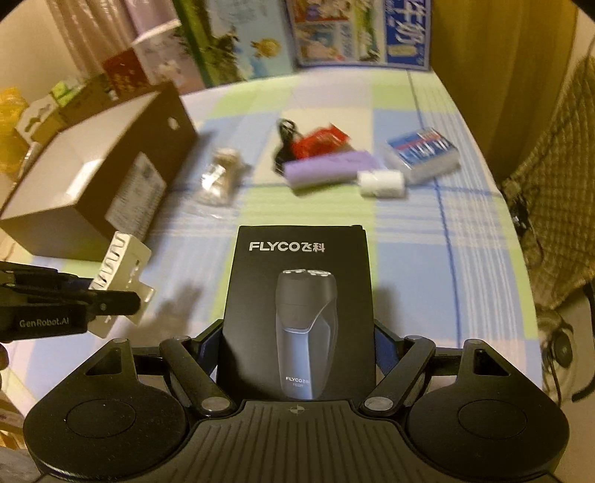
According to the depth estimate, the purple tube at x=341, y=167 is 0.301 meters from the camera.
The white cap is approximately 0.030 meters in width.
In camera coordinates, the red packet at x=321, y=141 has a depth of 0.320 meters.
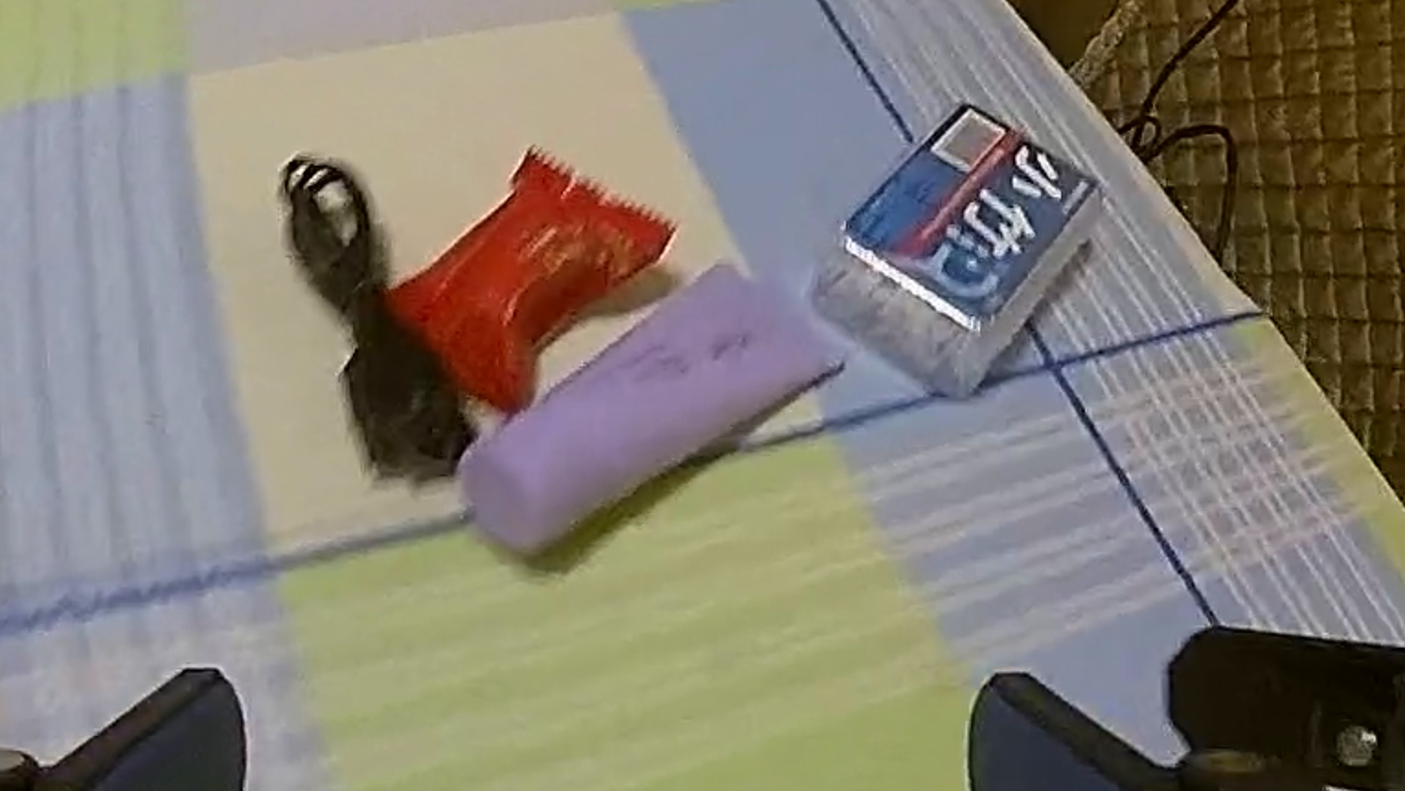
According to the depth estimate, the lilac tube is 0.353 meters from the camera.
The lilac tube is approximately 0.033 meters in width.
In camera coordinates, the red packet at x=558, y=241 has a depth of 0.352 meters.
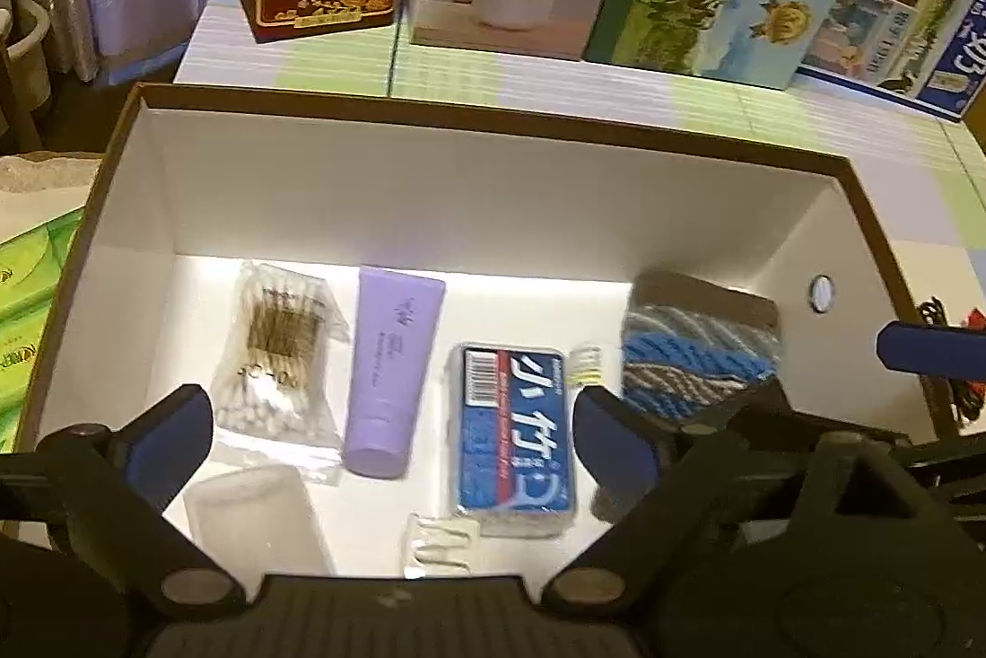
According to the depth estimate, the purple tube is 0.326 meters from the camera.
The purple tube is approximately 0.032 meters in width.
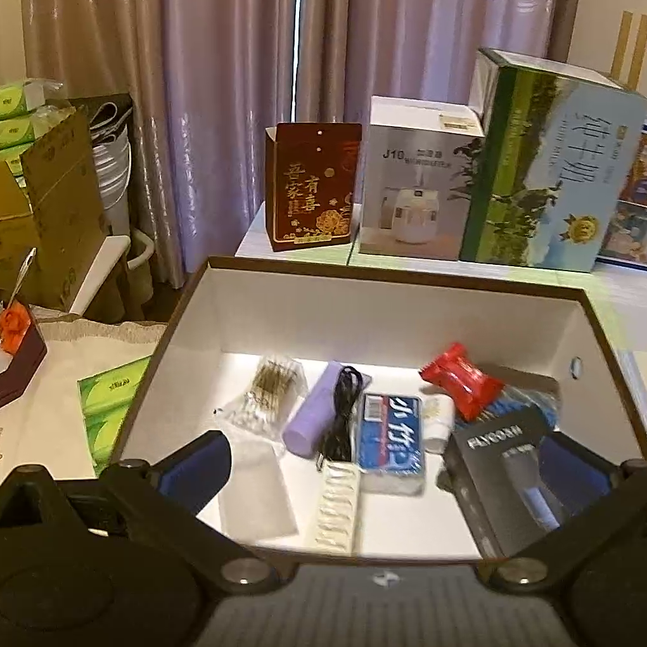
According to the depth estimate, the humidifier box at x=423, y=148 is 0.522 meters from the camera.
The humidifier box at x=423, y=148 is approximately 0.132 meters in width.
